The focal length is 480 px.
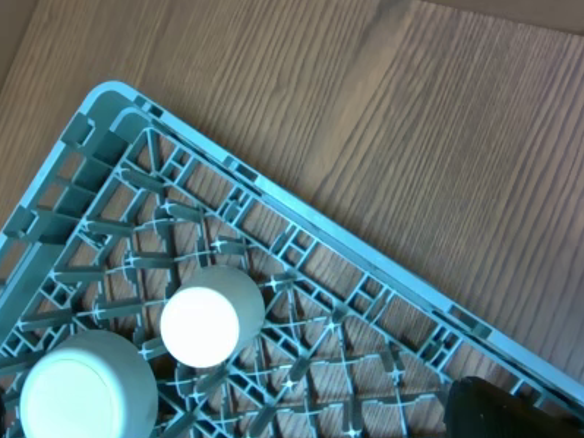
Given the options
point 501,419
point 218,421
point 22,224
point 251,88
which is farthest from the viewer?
point 251,88

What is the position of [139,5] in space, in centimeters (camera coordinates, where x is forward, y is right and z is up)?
(50.3, -16.7, 23.4)

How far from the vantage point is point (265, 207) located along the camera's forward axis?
45.1 centimetres

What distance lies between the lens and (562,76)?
44.2 centimetres

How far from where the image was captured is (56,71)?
0.51 meters

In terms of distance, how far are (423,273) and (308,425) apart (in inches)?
6.66

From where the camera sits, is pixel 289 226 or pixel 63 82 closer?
pixel 289 226

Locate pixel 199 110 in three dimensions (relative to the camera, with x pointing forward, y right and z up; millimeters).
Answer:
(480, -95, 111)

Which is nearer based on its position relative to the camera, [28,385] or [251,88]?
[28,385]

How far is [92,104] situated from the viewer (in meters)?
0.39

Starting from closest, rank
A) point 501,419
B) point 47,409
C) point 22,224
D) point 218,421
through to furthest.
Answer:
point 501,419 → point 47,409 → point 22,224 → point 218,421

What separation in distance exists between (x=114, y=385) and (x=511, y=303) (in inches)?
13.16

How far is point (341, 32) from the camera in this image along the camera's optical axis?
0.47 m

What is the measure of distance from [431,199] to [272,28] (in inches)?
8.94

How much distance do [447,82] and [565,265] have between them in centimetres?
18.5

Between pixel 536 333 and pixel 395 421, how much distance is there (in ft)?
0.45

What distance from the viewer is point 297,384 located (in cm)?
43.2

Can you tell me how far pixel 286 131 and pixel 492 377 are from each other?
278mm

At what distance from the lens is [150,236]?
0.46 m

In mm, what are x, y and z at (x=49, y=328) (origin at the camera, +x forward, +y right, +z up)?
(453, -248, -112)

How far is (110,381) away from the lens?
0.36m

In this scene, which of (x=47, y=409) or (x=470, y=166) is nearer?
(x=47, y=409)

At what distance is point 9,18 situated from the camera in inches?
19.35
